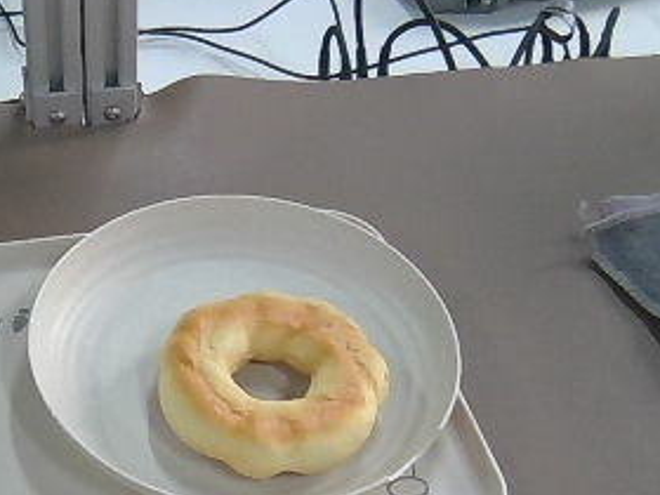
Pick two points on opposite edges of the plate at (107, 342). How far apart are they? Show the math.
Physical size ~ 19.7 cm
Edge pixels: (29, 357), (458, 357)
Apparent size = 458 - 29 = 429 px
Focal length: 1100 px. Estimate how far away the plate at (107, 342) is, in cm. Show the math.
Distance = focal length * physical size / apparent size = 1100 * 19.7 / 429 = 50.5 cm
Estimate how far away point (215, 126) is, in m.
0.652
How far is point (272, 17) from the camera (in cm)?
92.9
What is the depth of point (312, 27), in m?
0.920
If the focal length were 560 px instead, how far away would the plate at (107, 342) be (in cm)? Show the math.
Distance = focal length * physical size / apparent size = 560 * 19.7 / 429 = 25.7 cm
